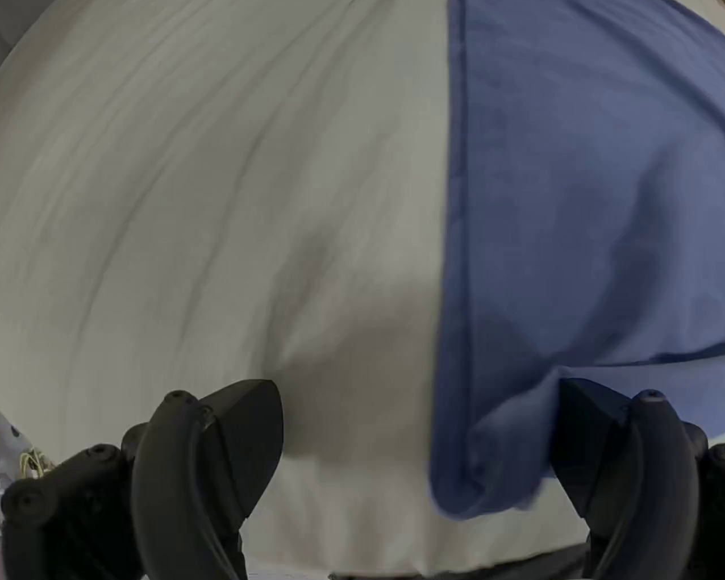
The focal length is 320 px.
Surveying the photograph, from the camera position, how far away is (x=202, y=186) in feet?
0.407

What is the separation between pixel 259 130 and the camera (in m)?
0.127

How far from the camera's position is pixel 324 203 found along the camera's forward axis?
12.1cm

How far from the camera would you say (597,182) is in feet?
0.384

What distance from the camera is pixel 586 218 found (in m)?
0.116

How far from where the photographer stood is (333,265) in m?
0.118

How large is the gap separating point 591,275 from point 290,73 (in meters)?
0.169

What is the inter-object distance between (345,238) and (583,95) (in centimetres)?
15.2

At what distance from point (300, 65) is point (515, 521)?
0.743ft

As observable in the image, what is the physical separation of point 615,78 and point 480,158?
4.98 inches

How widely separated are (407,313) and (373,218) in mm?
38

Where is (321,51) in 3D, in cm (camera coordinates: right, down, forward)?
(-2.6, -11.9, 13.4)

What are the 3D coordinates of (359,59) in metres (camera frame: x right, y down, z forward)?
(-0.005, -0.113, 0.132)

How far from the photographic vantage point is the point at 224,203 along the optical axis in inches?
4.82

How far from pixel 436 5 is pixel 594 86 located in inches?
4.28

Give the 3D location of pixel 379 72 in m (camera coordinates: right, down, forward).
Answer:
(0.005, -0.103, 0.130)

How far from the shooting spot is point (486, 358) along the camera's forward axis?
0.361 ft

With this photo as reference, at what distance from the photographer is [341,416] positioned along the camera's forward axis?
111 mm
